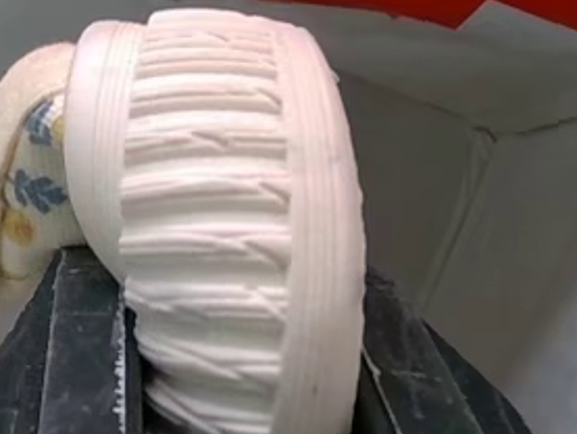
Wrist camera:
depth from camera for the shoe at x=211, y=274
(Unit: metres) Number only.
0.066
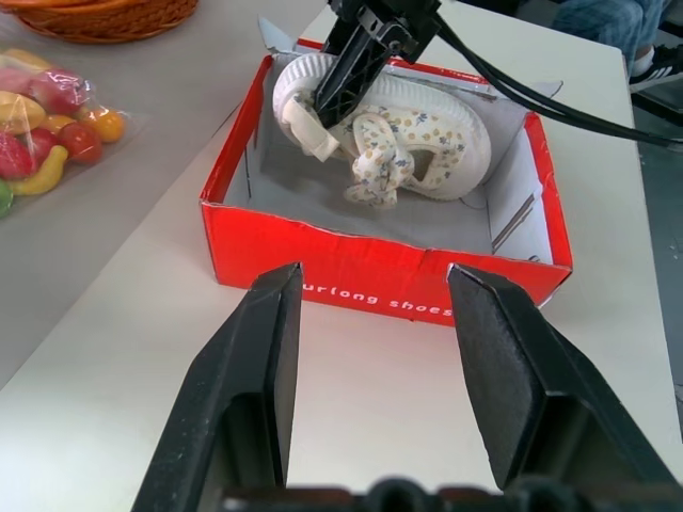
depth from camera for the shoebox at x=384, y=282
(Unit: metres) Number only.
0.240
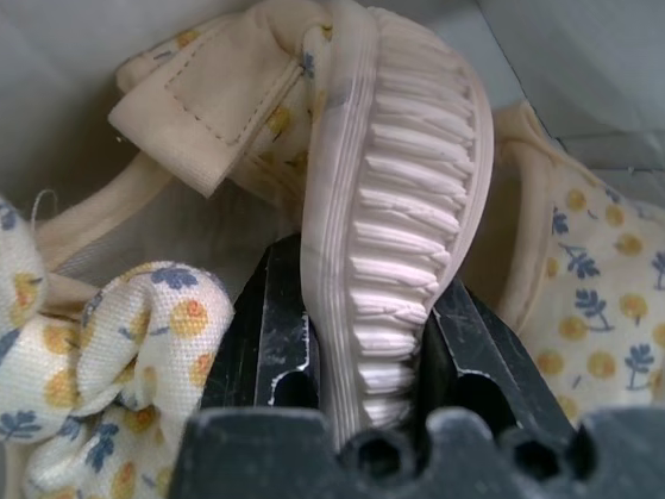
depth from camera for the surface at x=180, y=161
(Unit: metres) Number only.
0.085
